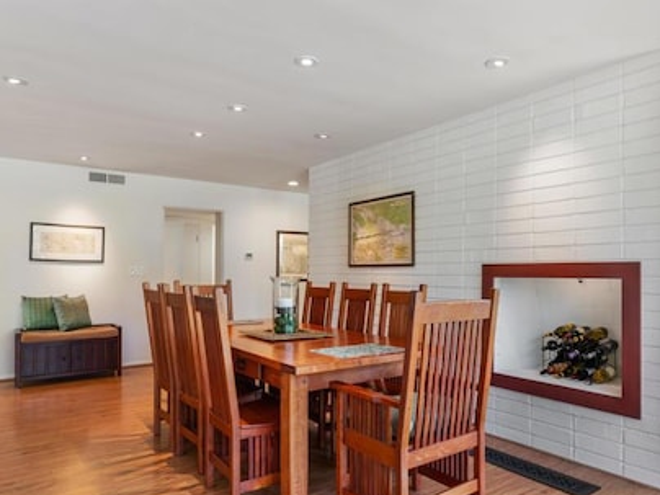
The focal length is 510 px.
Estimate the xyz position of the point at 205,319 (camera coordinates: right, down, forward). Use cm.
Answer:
(-63, 37, 261)

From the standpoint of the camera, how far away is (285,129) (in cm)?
442

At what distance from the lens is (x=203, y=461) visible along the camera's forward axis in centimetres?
290

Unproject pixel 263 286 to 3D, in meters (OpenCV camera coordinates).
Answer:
(-0.94, 0.57, 7.35)

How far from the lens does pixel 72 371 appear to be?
5.48m

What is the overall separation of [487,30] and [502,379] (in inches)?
89.7

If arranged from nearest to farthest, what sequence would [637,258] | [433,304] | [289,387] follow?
[433,304], [289,387], [637,258]

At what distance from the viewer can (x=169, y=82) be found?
335 centimetres

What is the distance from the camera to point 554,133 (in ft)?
10.8

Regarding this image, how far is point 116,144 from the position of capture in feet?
16.3

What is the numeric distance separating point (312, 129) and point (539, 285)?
2246 millimetres

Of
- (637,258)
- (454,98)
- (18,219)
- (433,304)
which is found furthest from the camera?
(18,219)

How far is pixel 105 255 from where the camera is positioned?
6187 millimetres

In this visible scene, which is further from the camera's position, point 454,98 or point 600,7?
point 454,98

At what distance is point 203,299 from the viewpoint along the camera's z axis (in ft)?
8.38

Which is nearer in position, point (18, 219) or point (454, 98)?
point (454, 98)

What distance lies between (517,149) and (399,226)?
1341 mm

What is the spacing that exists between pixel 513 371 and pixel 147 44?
312 centimetres

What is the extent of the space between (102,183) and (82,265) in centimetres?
99

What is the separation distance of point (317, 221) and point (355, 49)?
9.88 feet

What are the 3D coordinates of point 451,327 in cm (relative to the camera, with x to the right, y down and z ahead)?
(51, 34, 210)

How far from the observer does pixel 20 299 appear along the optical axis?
5.69 m

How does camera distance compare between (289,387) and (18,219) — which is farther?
(18,219)
